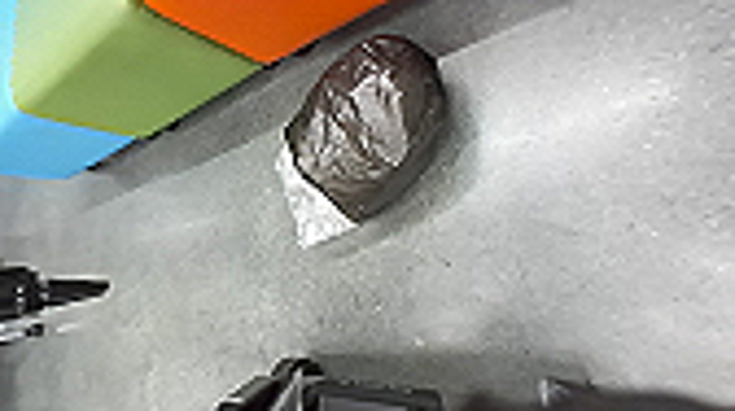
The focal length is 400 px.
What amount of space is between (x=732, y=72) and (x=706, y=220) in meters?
0.228

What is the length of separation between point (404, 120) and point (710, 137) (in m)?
0.470

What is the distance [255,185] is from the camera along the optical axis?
1144 millimetres

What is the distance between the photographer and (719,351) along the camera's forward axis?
0.578m

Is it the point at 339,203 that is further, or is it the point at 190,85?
the point at 190,85

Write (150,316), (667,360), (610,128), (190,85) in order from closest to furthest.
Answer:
1. (667,360)
2. (610,128)
3. (190,85)
4. (150,316)

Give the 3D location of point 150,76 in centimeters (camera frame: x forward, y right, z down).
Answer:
(95.3, -52.0, -31.2)

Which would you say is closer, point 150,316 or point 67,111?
point 67,111

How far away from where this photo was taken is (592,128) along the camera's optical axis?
0.692m

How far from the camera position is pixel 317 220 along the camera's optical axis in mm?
891

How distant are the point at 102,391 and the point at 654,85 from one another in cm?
195.6

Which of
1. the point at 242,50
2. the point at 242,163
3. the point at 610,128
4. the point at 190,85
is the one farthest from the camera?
the point at 242,163

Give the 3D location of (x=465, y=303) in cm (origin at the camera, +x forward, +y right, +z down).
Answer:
(78.4, 19.7, 19.6)

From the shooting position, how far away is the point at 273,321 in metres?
1.062

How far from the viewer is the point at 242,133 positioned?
1.195 metres

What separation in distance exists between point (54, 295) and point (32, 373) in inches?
77.22

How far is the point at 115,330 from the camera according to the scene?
150.7cm

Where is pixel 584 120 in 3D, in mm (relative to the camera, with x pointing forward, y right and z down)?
(700, 385, -152)

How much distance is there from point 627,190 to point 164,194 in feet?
4.495

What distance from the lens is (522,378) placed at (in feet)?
2.350

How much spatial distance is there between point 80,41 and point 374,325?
867 millimetres

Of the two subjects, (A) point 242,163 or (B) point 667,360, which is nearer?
(B) point 667,360

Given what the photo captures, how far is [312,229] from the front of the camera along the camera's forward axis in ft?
2.934
